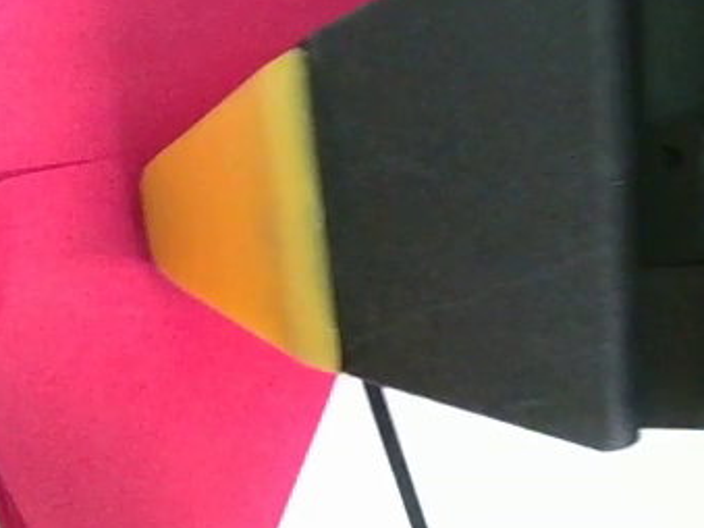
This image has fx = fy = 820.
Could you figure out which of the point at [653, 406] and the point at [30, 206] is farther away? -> Farther: the point at [30, 206]
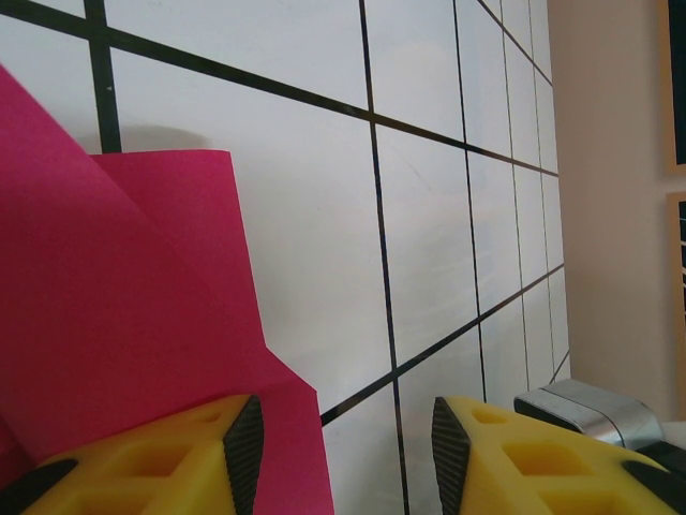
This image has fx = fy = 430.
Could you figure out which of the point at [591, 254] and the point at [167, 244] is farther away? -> Farther: the point at [591, 254]
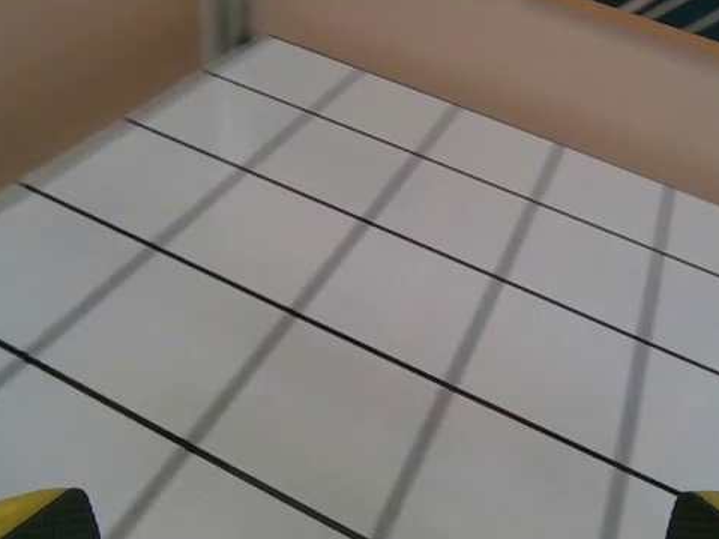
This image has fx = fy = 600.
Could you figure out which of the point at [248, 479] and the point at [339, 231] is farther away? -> Farther: the point at [339, 231]
